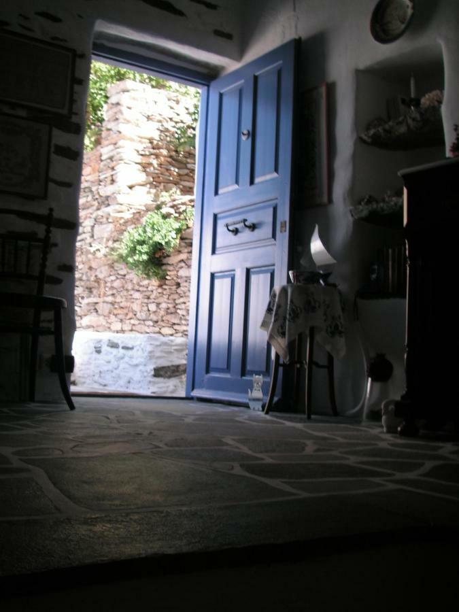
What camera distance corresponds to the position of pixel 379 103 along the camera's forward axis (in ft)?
13.0

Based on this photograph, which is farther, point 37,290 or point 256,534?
point 37,290

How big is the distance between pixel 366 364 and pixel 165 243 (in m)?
4.50

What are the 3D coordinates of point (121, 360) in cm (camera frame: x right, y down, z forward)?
(-114, 58, 677)

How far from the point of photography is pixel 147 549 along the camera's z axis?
2.83ft

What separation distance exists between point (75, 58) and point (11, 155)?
0.78 metres

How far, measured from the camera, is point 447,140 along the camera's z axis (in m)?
3.16

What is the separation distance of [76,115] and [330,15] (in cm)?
173

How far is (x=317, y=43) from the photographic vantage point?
4168 millimetres

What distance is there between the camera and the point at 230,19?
475 centimetres

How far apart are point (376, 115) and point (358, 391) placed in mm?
1678

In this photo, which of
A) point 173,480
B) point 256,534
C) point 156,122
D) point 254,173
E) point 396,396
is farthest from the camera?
point 156,122

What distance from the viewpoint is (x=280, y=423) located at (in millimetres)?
3043

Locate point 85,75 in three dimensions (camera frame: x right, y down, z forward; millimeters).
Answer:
(-917, -1468, 4086)

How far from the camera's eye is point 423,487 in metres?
1.45

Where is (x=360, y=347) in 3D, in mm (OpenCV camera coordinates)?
(747, 239, 3676)

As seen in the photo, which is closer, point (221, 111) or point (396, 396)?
point (396, 396)

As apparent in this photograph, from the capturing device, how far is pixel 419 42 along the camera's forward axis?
3.47m

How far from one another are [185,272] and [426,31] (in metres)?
4.61

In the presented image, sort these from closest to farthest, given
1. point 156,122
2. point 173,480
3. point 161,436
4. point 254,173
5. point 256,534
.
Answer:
point 256,534 < point 173,480 < point 161,436 < point 254,173 < point 156,122

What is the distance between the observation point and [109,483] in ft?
4.38

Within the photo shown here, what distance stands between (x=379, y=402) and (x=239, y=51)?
2.84m

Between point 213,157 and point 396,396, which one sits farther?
point 213,157
